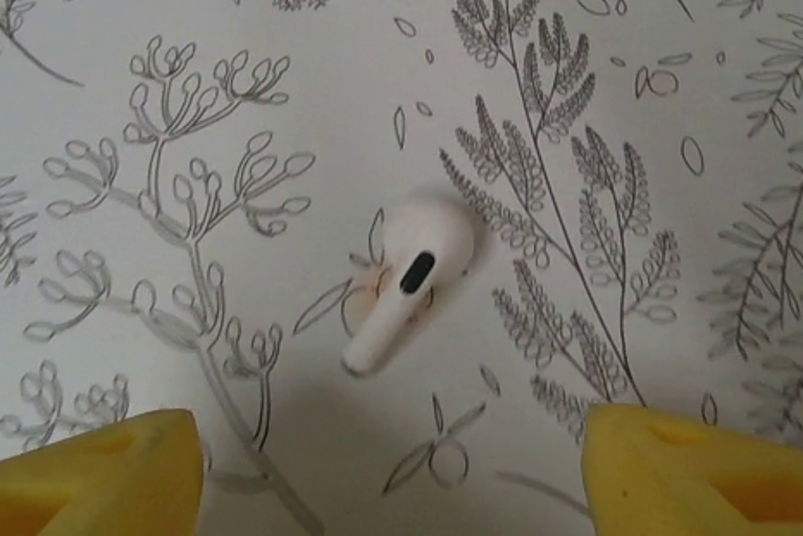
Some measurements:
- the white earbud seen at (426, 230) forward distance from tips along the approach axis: 1.5 in
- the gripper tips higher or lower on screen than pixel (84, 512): higher
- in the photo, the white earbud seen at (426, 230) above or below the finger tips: above
